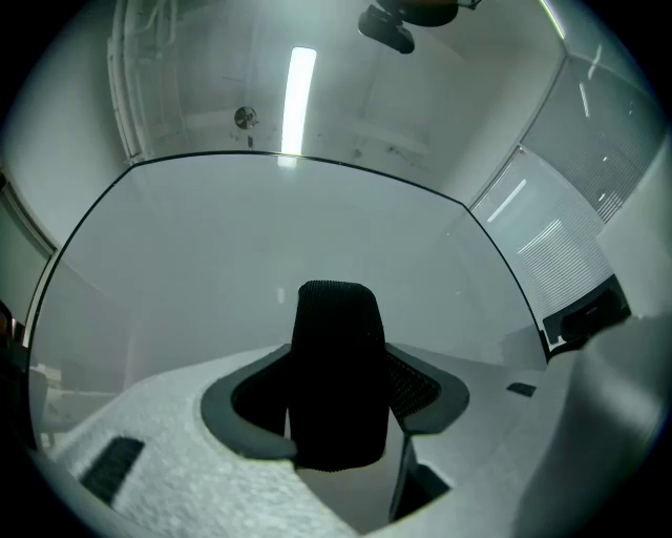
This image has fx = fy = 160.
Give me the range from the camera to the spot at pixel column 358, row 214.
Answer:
25.6 centimetres from the camera.
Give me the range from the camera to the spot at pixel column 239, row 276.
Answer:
14.5 centimetres from the camera.
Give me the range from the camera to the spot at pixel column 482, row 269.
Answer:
29.3 centimetres from the camera.
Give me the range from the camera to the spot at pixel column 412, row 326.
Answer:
16.5 centimetres from the camera.
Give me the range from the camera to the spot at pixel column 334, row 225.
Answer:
22.4 centimetres from the camera.
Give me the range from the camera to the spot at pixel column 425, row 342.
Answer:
15.8 centimetres from the camera.
